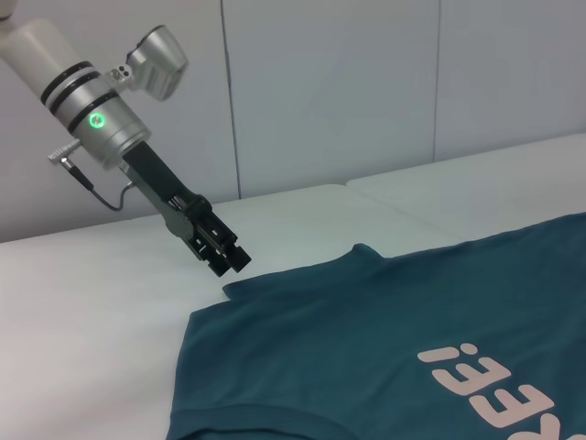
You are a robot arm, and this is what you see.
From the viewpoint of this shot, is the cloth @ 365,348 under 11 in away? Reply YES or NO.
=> NO.
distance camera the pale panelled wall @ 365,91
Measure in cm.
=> 95.6 cm.
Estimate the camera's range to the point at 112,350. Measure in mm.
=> 498 mm.
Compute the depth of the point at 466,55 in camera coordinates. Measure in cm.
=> 101.2 cm.
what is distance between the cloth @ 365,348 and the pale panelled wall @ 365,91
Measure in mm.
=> 592 mm.
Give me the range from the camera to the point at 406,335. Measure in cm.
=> 48.6 cm.
